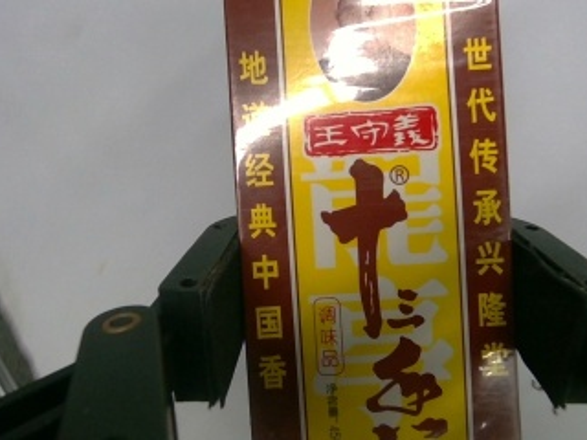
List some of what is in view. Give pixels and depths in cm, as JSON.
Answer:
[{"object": "box", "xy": [380, 184], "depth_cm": 7.6}]

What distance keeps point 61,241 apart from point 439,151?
150mm

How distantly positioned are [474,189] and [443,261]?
15mm

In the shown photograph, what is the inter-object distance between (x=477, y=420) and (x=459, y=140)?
0.055m

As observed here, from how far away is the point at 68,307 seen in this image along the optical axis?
0.162 m

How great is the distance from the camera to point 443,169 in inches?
2.93

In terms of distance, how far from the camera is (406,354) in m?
0.075

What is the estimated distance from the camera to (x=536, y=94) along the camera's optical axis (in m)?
0.133

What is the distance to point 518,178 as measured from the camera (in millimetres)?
133

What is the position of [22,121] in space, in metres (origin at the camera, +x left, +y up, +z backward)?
(0.108, 0.040, -0.170)

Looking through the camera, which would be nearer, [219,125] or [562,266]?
[562,266]

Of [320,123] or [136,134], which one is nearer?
[320,123]

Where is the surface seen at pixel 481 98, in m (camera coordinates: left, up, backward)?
(-0.036, 0.024, -0.074)

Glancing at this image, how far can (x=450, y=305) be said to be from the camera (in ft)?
0.244

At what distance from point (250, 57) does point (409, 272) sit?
53 mm

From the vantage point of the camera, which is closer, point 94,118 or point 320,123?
point 320,123

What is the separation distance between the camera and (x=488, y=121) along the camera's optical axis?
2.89 inches

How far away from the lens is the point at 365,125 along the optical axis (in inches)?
3.01
